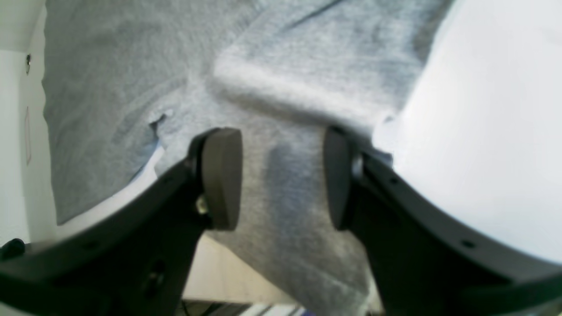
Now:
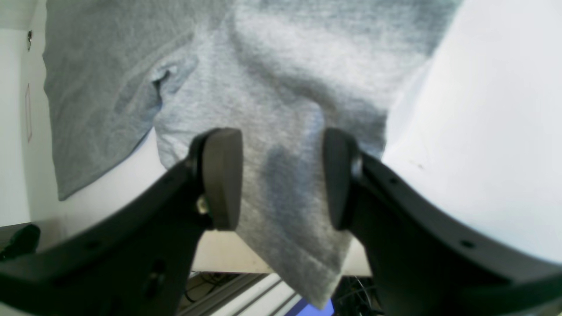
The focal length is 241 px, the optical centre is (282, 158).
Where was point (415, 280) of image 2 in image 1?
on the gripper
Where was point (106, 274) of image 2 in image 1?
on the gripper
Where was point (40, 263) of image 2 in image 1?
on the gripper
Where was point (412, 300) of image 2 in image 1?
on the gripper
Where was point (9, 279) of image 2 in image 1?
on the gripper
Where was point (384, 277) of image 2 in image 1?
on the gripper
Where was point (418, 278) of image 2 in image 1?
on the gripper
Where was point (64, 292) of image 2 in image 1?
on the gripper
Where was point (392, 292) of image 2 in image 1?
on the gripper
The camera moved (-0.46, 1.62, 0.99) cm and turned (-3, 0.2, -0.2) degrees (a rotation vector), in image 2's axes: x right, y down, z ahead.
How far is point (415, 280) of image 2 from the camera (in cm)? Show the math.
In image 1: it moves with the camera, so can't triangulate
Depth ≈ 6.1 cm
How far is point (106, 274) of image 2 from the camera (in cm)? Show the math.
In image 1: it moves with the camera, so can't triangulate
Depth ≈ 5.2 cm
